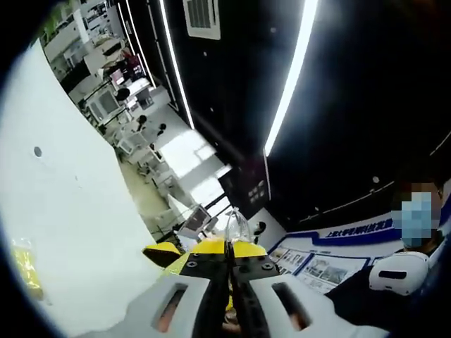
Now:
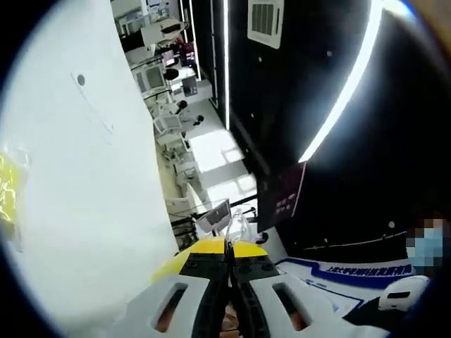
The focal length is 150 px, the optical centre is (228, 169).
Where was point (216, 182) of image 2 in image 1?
[196, 182]
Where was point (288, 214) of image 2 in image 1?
[266, 199]
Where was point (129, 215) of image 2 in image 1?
[115, 248]
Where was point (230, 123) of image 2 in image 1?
[193, 122]
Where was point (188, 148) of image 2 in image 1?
[160, 159]
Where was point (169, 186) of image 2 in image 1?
[154, 200]
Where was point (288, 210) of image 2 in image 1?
[263, 196]
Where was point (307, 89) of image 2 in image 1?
[258, 71]
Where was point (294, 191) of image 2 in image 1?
[263, 178]
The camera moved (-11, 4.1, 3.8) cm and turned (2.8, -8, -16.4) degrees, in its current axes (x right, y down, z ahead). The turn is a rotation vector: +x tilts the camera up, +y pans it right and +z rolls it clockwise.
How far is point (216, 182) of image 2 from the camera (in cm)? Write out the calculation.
Same point in image 1: (196, 182)
Lens distortion: small
Without the rotation = (196, 182) rotated by (-2.8, 8, 16.4) degrees = (214, 183)
Disparity in x = 214 - 216 = -2 px, too small to triangulate
Estimated depth ≈ 505.5 cm
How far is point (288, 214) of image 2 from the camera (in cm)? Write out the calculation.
Same point in image 1: (266, 199)
Lens distortion: too large to triangulate
Estimated depth ≈ 109.4 cm
